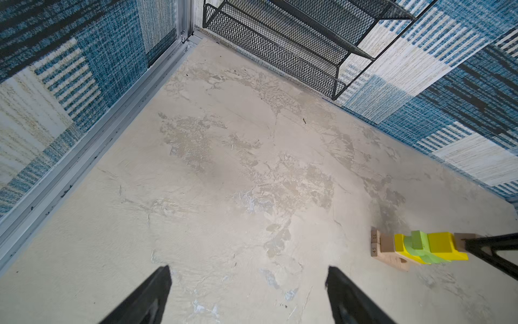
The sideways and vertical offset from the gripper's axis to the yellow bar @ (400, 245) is 0.277 metres to the right and 0.193 metres down.
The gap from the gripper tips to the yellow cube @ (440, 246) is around 0.370 metres.
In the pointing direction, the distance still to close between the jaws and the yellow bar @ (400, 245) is 0.160 metres.
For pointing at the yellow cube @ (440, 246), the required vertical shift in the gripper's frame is down.
